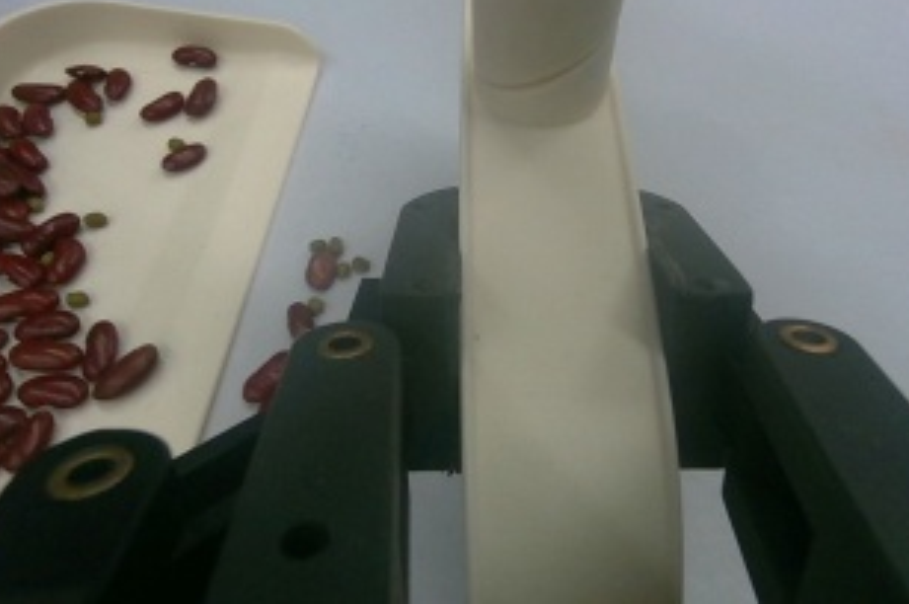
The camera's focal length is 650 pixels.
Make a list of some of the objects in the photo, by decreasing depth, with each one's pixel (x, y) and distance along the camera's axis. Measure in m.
red kidney bean: [190, 54]; 0.236 m
red kidney bean: [116, 87]; 0.226 m
red kidney bean: [199, 99]; 0.223 m
red kidney bean: [167, 105]; 0.222 m
red kidney bean: [31, 93]; 0.218 m
red kidney bean: [185, 158]; 0.210 m
red kidney bean: [102, 344]; 0.171 m
red kidney bean: [140, 362]; 0.169 m
red kidney bean: [42, 356]; 0.167 m
red kidney bean: [51, 389]; 0.162 m
red kidney bean: [37, 433]; 0.157 m

